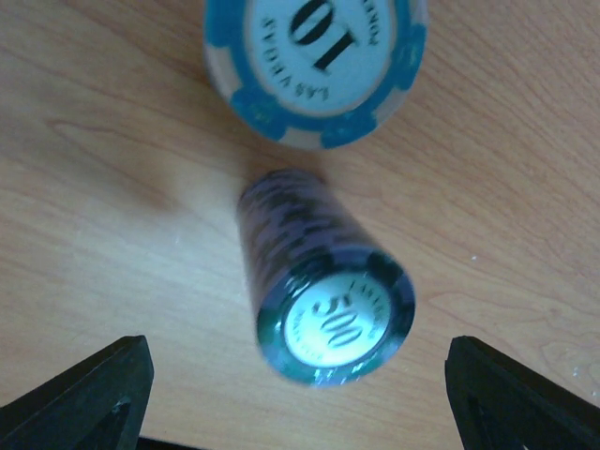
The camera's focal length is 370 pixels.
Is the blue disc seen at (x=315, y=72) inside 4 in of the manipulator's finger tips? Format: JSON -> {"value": true}
